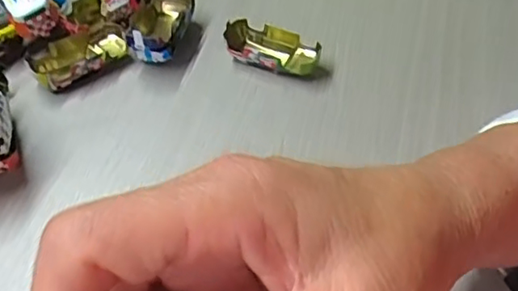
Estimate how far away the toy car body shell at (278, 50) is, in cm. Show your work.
Edge pixels: (223, 35), (319, 61)
Actual size: about 6.5 cm
Size in pixels = sqrt((319 - 223)^2 + (61 - 35)^2) = 99 px
Focal length: about 590 px
Distance from the camera = focal length * actual size / size in pixels = 590 * 6.5 / 99 = 38.7 cm
